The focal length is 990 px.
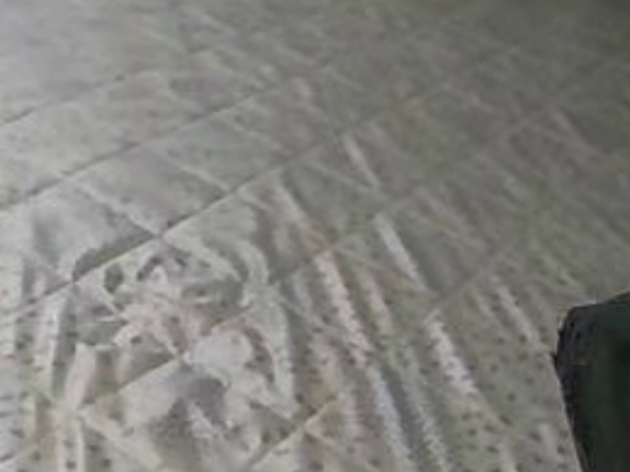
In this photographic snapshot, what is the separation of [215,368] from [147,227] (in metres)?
0.154

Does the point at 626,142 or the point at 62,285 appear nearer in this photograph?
the point at 62,285

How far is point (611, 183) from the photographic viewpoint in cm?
98.8

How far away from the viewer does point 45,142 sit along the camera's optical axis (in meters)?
0.794

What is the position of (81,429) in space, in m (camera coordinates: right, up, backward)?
(-0.134, -0.111, -0.551)

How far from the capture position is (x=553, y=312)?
77.7cm

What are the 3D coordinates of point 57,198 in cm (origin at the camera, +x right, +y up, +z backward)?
(-19.7, 2.9, -73.7)

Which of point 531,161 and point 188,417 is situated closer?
point 188,417

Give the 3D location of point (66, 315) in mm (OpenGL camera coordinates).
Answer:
(-162, -52, -629)

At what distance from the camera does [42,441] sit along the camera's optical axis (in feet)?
1.760

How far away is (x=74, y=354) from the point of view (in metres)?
0.601

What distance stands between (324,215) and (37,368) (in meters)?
0.300

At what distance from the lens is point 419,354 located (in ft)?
2.266

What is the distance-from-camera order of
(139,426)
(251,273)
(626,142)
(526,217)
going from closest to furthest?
(139,426)
(251,273)
(526,217)
(626,142)

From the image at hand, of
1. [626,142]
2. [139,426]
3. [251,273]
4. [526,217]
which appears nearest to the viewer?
[139,426]

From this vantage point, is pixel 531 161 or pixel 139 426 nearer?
pixel 139 426

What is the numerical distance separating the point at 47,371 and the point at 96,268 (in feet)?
0.363

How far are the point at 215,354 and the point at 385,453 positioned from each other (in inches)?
4.88

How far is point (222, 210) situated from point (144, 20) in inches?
13.89

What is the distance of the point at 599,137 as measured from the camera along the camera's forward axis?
106.9cm

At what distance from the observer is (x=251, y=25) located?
3.592ft

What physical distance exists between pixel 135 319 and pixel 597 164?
55.3 centimetres

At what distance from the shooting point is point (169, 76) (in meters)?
0.947
